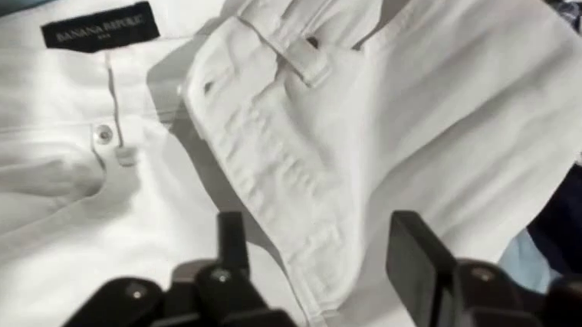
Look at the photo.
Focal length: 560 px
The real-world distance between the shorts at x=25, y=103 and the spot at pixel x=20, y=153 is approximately 0.9 inches.
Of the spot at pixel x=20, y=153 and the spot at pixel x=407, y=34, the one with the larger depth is the spot at pixel x=407, y=34.
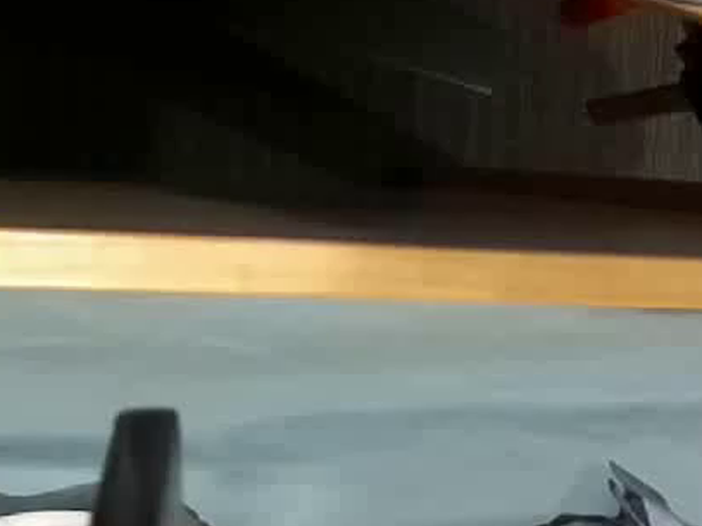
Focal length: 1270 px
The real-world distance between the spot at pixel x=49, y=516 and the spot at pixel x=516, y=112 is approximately 39.0 inches.
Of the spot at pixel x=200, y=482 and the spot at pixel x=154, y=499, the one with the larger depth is the spot at pixel x=200, y=482.
